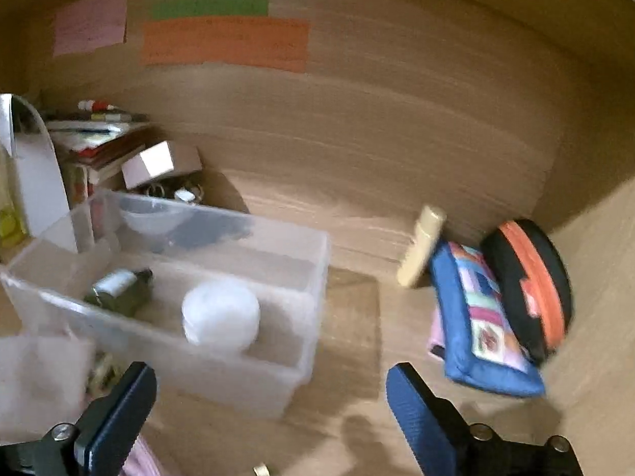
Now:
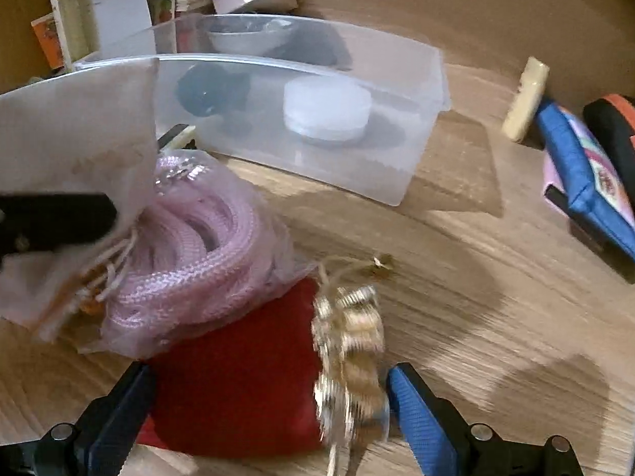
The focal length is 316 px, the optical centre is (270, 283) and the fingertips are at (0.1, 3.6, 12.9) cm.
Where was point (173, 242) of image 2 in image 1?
out of view
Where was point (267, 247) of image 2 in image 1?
out of view
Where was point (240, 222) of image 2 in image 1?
out of view
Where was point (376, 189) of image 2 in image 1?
[262, 406]
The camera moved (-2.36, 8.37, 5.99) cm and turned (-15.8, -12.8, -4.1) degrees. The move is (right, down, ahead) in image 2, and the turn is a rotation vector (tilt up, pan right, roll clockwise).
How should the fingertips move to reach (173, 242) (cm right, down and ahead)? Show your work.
Same point in image 1: out of view, so can't triangulate
Estimated depth ≈ 11.3 cm
Right of the camera = (x - centre x) · depth / focal length = (173 - 270) · 11.3 / 316 = -3.5 cm
Down from the camera = (y - centre y) · depth / focal length = (242 - 283) · 11.3 / 316 = -1.5 cm
Offset = (right, down, depth) - fingertips = (-3.5, -1.5, 11.3) - (0.1, 3.6, 12.9) = (-3.6, -5.1, -1.6) cm
If I closed now, would that point be between the fingertips? no
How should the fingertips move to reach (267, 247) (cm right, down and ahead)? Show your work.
Same point in image 1: out of view, so can't triangulate
Estimated depth ≈ 11.2 cm
Right of the camera = (x - centre x) · depth / focal length = (267 - 270) · 11.2 / 316 = -0.1 cm
Down from the camera = (y - centre y) · depth / focal length = (247 - 283) · 11.2 / 316 = -1.3 cm
Offset = (right, down, depth) - fingertips = (-0.1, -1.3, 11.2) - (0.1, 3.6, 12.9) = (-0.2, -4.9, -1.7) cm
If I closed now, would that point be between the fingertips? no
